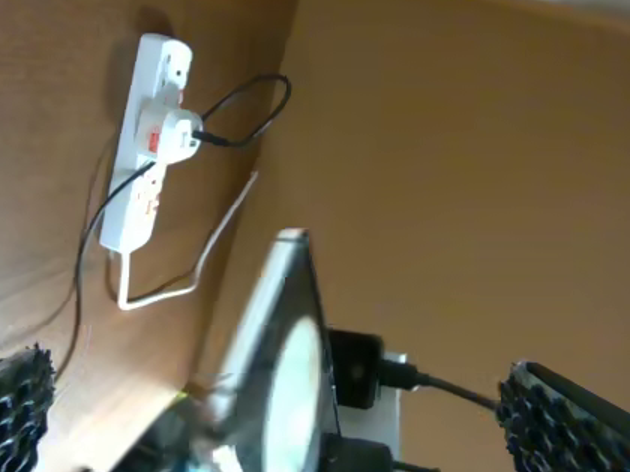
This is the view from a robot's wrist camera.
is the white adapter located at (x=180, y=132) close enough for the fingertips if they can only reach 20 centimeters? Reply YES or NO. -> NO
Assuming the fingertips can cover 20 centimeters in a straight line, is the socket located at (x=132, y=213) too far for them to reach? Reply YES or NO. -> YES
